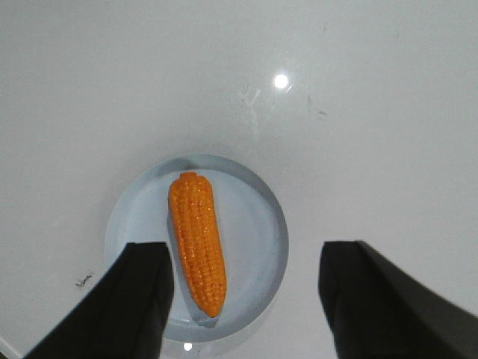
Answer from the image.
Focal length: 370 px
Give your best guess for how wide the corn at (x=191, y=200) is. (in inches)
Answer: 1.5 in
